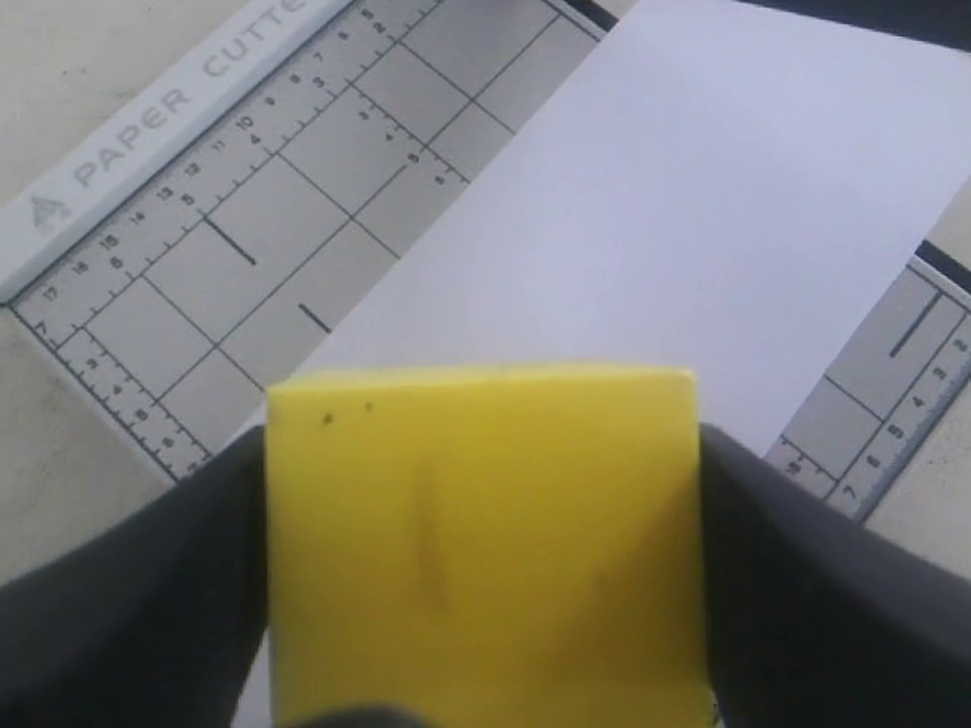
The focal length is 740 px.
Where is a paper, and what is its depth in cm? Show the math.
Pixel: (725, 185)
Edge pixels: (534, 120), (816, 383)
Size in pixels = √((816 - 534)² + (383 - 120)²) = 386 px
True size ≈ 10.8 cm
Distance from the camera = focal length · true size / size in pixels = 740 · 10.8 / 386 = 20.7 cm
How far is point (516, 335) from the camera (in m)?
0.201
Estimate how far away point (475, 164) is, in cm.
21.8
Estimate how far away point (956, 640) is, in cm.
6.4
